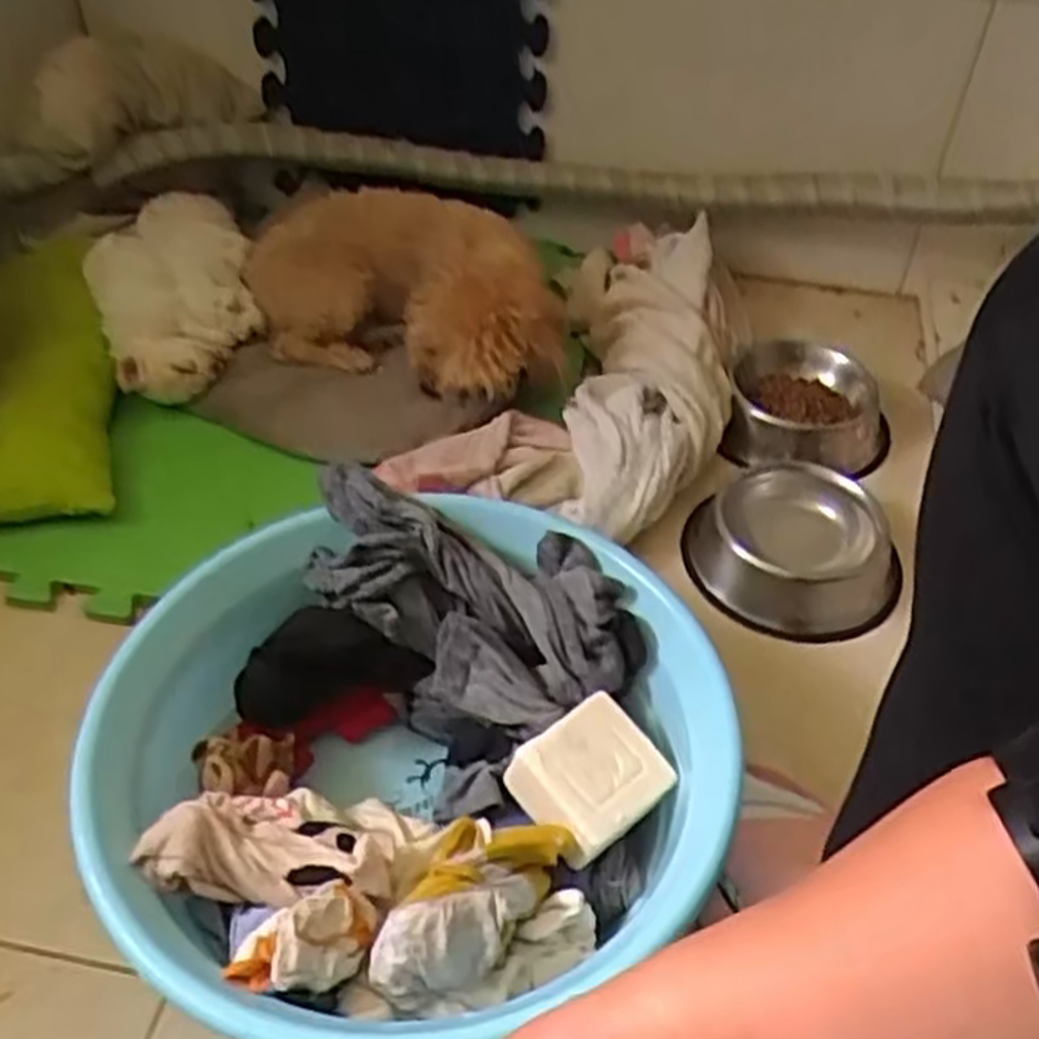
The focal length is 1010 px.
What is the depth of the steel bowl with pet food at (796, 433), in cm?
93.6
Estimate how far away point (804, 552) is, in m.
0.776
